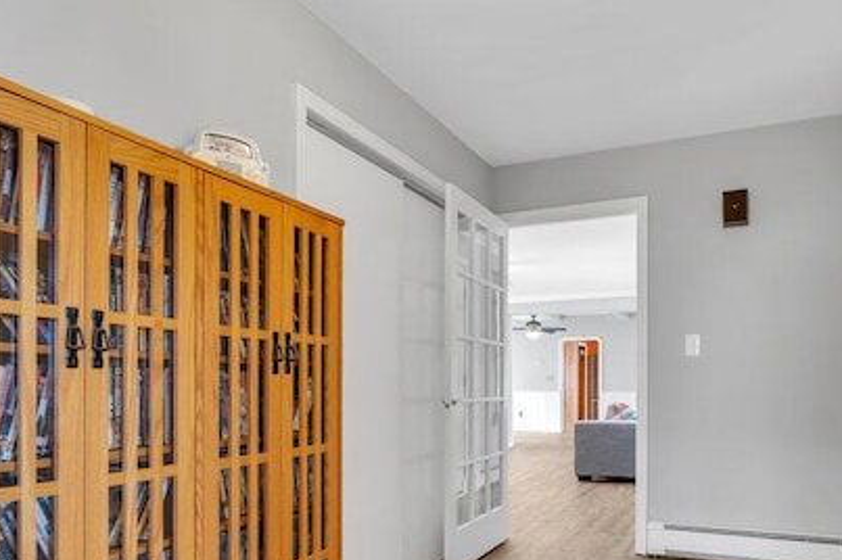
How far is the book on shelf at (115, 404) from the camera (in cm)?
140.9
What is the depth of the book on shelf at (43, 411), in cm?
126.9
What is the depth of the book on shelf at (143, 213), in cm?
147.0
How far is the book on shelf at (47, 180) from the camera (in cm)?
127.0
